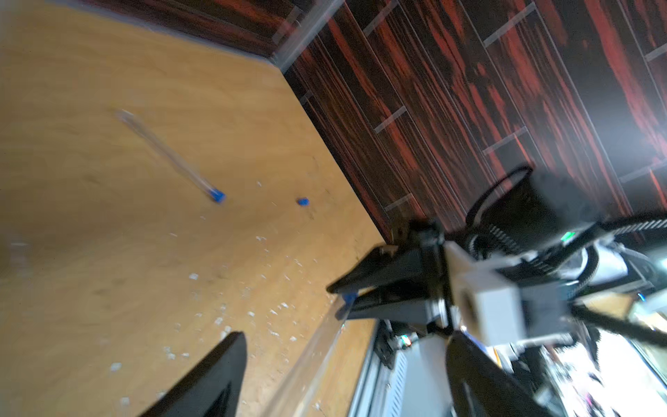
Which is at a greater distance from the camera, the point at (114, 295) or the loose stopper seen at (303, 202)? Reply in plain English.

It would be the loose stopper seen at (303, 202).

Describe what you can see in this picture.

A robot arm with a black gripper is holding the blue end of a clear tube over a light wooden tabletop. Another clear tube with a blue end lies on the table, along with a small separate blue piece. Beyond the table is a surface of dark planks with reddish streaks.

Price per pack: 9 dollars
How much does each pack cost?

Each pack costs 9 dollars.

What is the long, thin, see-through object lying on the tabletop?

It is a clear tube with a blue cap at one end.

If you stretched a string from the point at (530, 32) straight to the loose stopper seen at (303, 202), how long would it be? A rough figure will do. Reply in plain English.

Approximately 641 millimetres.

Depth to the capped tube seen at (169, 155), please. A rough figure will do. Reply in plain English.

Somewhere near 343 millimetres.

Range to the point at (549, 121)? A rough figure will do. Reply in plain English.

Approximately 581 millimetres.

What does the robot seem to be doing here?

Putting on or removing a tube's cap

